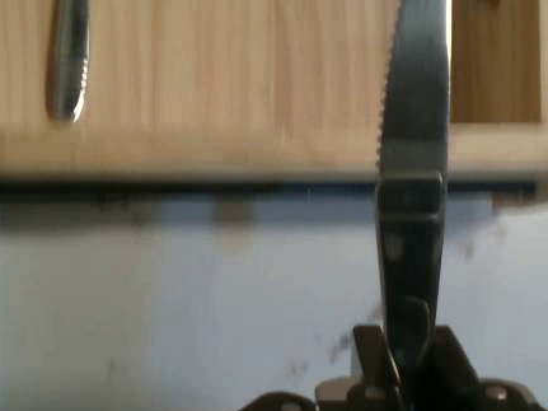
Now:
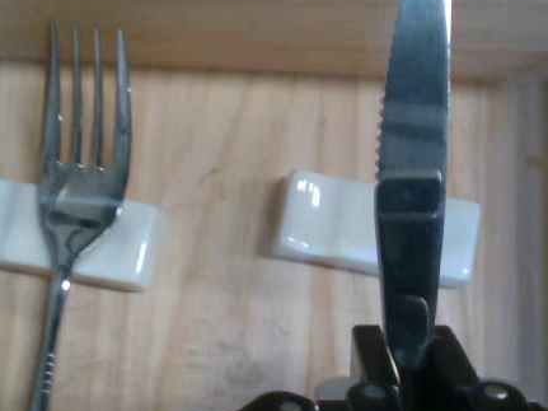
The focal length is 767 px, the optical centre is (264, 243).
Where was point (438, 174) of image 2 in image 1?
moved
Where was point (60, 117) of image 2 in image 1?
out of view
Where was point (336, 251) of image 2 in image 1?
out of view
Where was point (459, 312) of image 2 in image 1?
out of view
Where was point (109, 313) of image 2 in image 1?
out of view
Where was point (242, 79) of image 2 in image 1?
out of view
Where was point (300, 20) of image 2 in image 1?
out of view
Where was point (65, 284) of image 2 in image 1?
out of view
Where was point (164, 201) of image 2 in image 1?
out of view
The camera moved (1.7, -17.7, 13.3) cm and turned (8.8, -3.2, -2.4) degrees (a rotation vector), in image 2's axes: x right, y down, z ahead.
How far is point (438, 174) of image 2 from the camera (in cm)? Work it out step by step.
Same point in image 1: it moved, so can't triangulate
Estimated depth ~ 15.4 cm
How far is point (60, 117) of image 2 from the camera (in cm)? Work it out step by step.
Same point in image 1: out of view, so can't triangulate
Estimated depth ~ 30.6 cm
